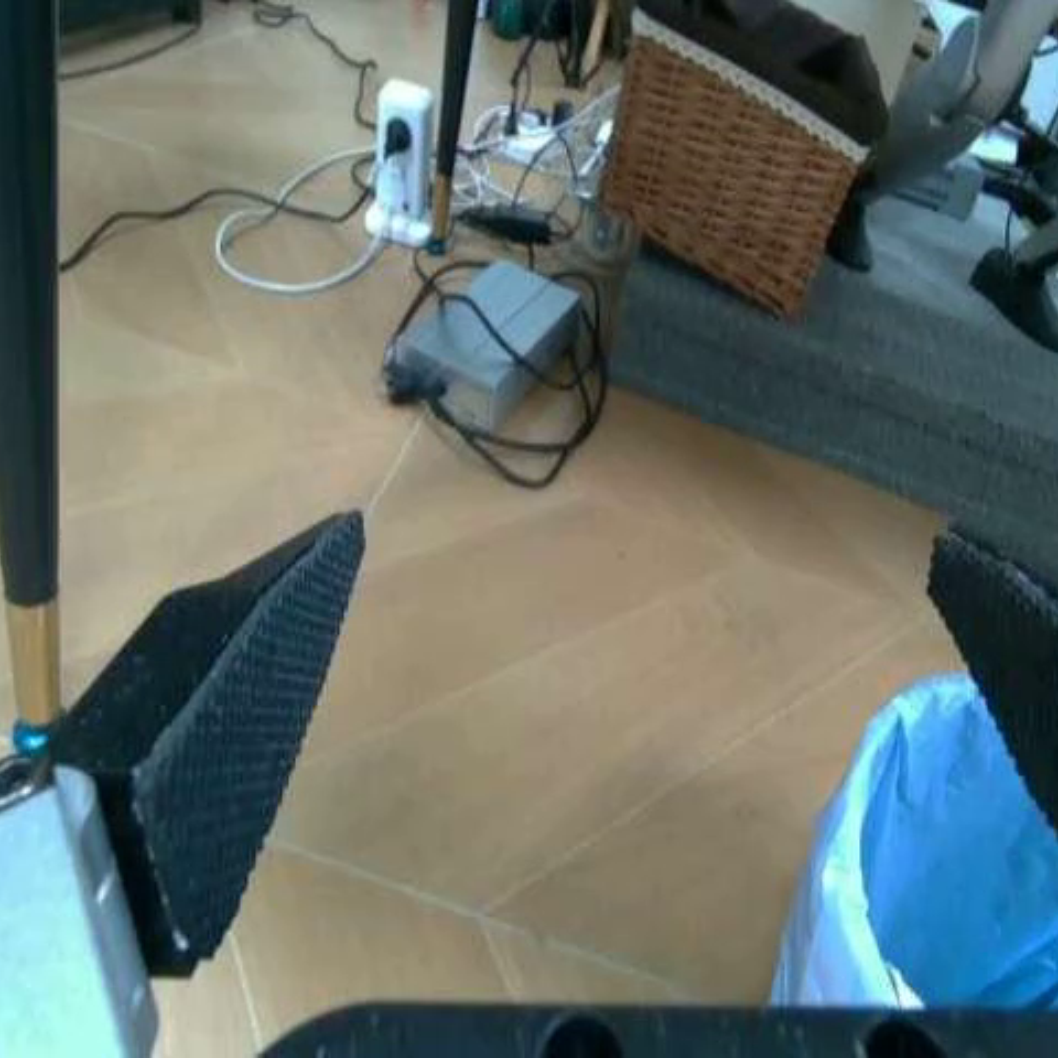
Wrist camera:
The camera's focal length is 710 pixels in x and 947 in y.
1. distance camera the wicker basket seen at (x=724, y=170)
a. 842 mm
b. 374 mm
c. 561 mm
a
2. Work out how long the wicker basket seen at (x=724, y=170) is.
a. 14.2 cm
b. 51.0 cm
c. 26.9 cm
c
